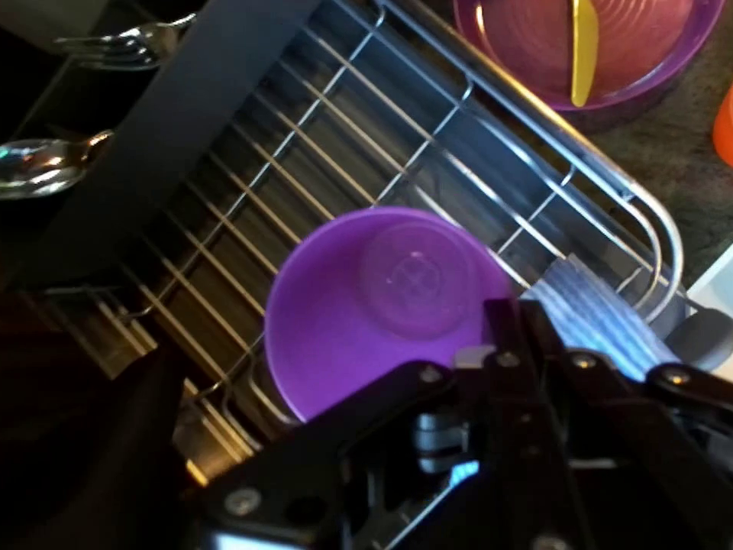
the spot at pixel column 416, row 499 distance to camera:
117 mm.
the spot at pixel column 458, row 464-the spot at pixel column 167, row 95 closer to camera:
The spot at pixel column 458, row 464.
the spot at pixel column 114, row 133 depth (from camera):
347 mm.
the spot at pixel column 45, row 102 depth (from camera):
358 mm.
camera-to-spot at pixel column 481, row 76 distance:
326 mm.
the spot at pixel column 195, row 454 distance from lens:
393 mm.
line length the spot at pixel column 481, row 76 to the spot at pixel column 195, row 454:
310 mm.
